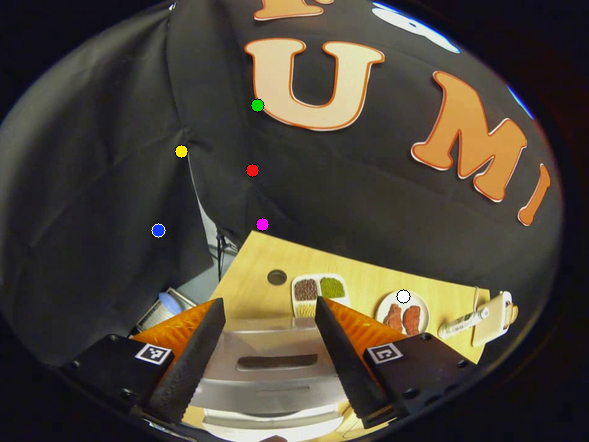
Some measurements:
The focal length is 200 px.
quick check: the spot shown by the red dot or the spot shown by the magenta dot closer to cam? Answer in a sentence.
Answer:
Of the spot shown by the magenta dot and the spot shown by the red dot, the one nearer the lens is the spot shown by the red dot.
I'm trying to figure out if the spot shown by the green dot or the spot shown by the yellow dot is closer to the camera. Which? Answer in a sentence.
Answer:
In the comparison between the spot shown by the green dot and the spot shown by the yellow dot, the closer to the camera is the spot shown by the green dot.
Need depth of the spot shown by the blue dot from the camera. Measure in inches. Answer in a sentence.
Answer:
The depth of the spot shown by the blue dot is 25.2 inches.
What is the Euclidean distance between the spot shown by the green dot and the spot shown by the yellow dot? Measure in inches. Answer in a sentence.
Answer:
Between the spot shown by the green dot and the spot shown by the yellow dot, the distance is 14.6 inches.
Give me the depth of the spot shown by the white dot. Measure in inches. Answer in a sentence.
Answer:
Looking through the camera, the spot shown by the white dot is about 20.3 inches away.
